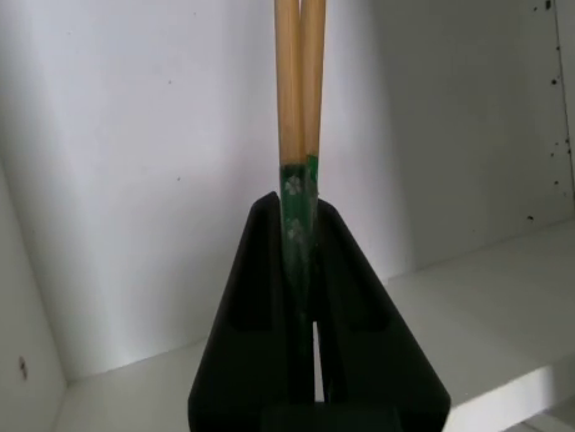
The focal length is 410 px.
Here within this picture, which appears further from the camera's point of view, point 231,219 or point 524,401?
point 231,219

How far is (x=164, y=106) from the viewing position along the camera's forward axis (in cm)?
23.6

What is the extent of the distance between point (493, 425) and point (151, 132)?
219 mm

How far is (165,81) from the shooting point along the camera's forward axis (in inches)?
9.26

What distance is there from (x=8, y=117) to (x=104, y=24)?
0.073 meters

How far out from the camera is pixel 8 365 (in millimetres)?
153

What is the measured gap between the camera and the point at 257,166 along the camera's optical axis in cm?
25.6

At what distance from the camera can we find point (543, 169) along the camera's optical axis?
0.326 meters

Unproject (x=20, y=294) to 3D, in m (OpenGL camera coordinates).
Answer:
(-0.129, -0.038, -0.186)

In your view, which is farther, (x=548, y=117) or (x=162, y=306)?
(x=548, y=117)

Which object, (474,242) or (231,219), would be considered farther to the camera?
(474,242)

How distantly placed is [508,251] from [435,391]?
266mm

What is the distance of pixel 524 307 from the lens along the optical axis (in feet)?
0.721

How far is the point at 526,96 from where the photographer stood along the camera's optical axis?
317 millimetres

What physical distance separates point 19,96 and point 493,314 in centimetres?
27.9

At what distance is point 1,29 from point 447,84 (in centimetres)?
27.9

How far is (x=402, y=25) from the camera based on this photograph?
28.1 cm

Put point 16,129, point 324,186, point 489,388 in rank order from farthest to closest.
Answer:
point 324,186, point 16,129, point 489,388

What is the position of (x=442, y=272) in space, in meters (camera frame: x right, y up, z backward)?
(0.106, -0.040, -0.286)

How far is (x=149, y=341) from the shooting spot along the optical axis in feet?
0.783

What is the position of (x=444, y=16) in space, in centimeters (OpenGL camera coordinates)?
(10.9, 14.0, -29.0)

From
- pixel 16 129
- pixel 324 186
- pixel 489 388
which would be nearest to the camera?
pixel 489 388

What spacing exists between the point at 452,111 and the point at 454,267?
112 millimetres
